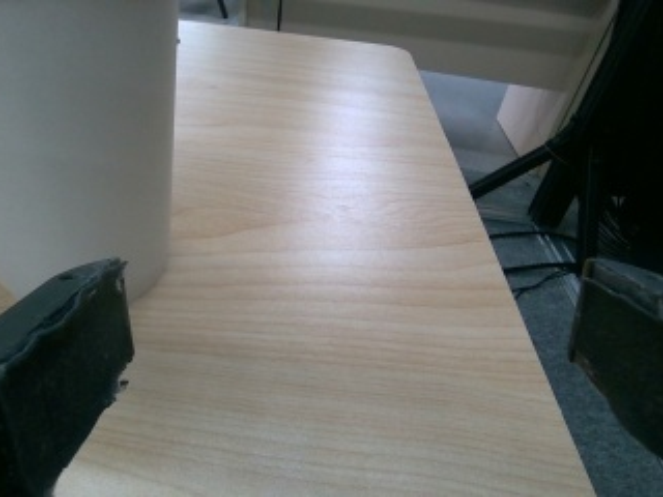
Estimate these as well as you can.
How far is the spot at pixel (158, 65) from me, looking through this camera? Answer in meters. 0.119 m or so.
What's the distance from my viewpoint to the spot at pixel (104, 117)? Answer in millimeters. It's roughly 113 mm from the lens.
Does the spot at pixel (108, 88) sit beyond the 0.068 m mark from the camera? Yes.
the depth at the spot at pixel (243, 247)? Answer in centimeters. Estimated at 19.7 cm.
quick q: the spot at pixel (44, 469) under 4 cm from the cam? No.
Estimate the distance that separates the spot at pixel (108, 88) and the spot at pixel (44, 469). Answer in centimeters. I get 8.7 cm.
